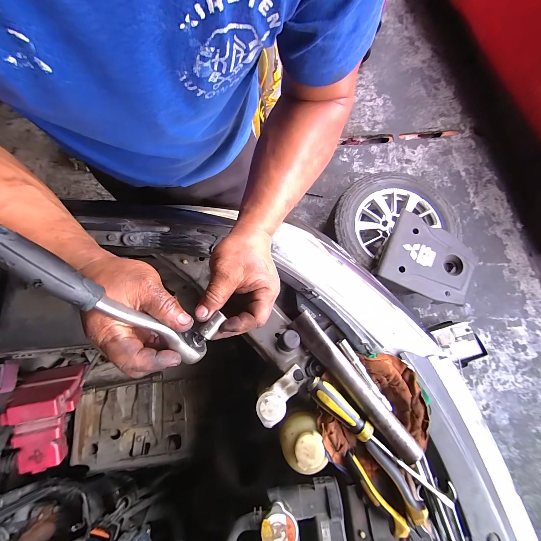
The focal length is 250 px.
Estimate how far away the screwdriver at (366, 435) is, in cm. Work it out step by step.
Opposite edges: (310, 387), (455, 509)
Actual size across the view ~ 26.9 cm
Apparent size = sqrt((455 - 310)**2 + (509 - 387)**2) = 189 px
Distance from the camera = focal length * actual size / apparent size = 250 * 26.9 / 189 = 35.6 cm
